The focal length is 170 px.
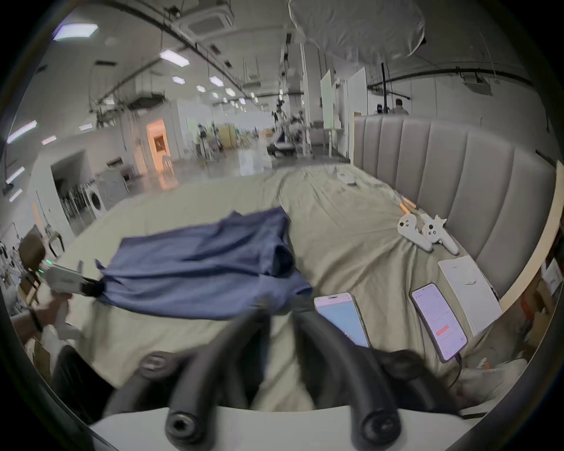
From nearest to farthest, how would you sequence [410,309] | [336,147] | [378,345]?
[378,345]
[410,309]
[336,147]

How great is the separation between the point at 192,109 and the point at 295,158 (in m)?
5.66

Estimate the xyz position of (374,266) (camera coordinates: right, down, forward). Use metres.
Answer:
(0.201, 0.089, 0.321)

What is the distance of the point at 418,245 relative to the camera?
34.4cm

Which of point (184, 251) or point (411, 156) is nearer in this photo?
point (184, 251)

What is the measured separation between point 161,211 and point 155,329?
2.050ft

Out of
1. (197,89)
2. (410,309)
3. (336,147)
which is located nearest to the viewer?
(410,309)

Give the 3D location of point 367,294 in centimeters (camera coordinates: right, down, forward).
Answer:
(15.8, 12.8, 26.7)

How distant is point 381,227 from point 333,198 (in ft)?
0.74

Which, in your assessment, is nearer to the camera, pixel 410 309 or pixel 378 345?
pixel 378 345

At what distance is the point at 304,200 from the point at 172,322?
550 mm

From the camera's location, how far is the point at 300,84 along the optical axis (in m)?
5.36

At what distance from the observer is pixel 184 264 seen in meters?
0.36

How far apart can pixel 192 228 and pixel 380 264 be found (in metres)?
0.55

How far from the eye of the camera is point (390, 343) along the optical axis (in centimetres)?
18.1

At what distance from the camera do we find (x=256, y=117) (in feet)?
19.91

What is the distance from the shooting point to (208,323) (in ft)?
0.80

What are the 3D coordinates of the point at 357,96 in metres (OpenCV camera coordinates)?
(1.275, -2.182, 2.067)

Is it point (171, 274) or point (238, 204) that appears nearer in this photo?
point (171, 274)

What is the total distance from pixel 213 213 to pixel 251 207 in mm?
147

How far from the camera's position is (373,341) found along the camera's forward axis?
0.631ft

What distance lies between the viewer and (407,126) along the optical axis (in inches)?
18.02

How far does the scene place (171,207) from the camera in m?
0.70
